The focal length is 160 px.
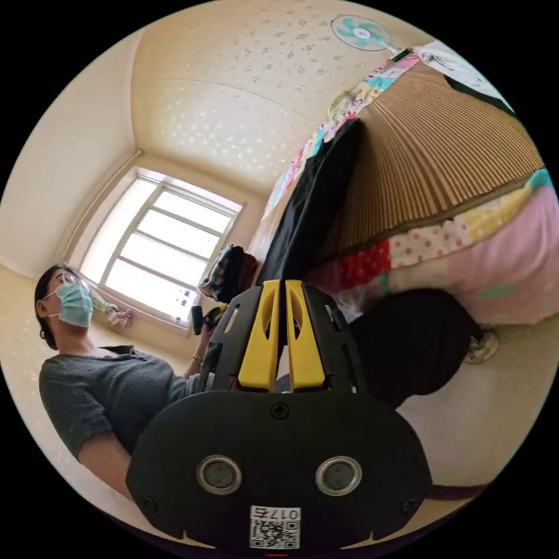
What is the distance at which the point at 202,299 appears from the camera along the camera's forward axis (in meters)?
1.85

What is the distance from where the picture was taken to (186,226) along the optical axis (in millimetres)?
1985

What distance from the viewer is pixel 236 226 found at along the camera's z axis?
2.10 metres
